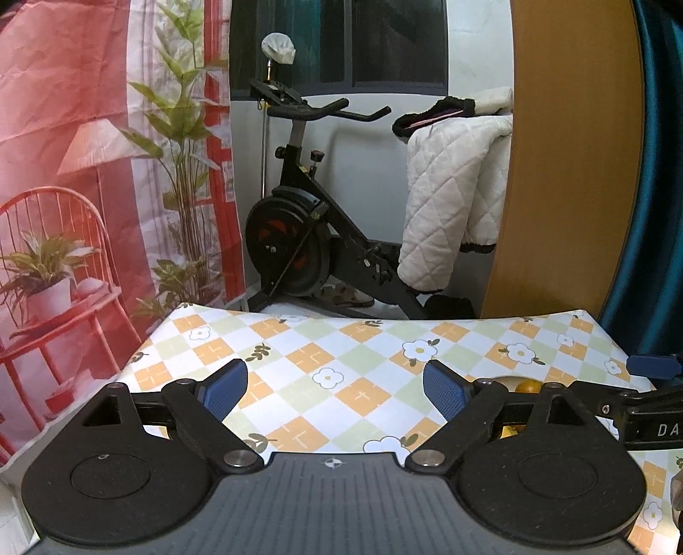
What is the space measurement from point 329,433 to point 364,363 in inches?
5.37

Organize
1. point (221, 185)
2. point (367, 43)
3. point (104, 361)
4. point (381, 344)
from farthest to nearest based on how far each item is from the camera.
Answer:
point (367, 43) → point (221, 185) → point (104, 361) → point (381, 344)

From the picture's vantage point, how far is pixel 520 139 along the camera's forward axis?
0.519 meters

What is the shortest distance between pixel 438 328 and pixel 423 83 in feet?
3.814

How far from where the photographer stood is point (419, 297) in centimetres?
133.8

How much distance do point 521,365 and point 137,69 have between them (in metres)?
1.099

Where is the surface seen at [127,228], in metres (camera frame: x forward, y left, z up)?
(0.737, 0.568, 0.166)

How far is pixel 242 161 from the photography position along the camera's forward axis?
4.654ft

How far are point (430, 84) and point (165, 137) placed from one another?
107.5cm

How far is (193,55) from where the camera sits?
27.75 inches

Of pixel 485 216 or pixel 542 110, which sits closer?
pixel 542 110

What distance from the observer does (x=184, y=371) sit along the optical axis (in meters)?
0.433

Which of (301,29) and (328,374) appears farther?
(301,29)

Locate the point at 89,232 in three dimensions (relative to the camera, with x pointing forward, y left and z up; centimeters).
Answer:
(63.5, 62.8, 14.6)

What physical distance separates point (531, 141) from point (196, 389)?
0.694 meters

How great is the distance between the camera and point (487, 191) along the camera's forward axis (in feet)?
2.491

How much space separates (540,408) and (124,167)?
36.62 inches

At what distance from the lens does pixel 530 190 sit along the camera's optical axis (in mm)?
552

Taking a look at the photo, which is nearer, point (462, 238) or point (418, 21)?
point (462, 238)

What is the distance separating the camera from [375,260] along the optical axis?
38.43 inches

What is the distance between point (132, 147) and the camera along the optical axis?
670mm

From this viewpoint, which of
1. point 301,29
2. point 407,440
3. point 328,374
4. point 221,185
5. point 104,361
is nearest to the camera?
point 407,440

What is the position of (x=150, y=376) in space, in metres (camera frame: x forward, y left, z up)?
(0.416, 0.279, -0.133)
